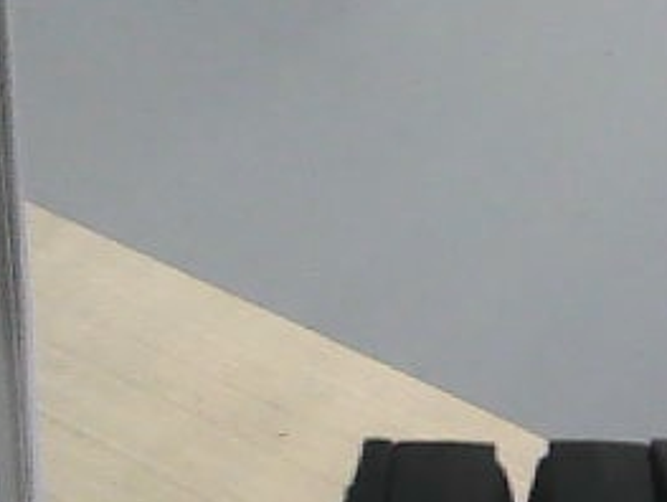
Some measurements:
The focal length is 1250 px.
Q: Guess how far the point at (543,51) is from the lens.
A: 196.3 centimeters
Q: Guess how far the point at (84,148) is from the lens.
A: 167.7 centimeters
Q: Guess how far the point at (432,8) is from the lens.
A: 202.6 centimeters
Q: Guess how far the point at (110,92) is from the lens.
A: 177.0 centimeters
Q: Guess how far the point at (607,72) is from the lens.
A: 193.8 centimeters
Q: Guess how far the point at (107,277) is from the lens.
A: 149.4 centimeters
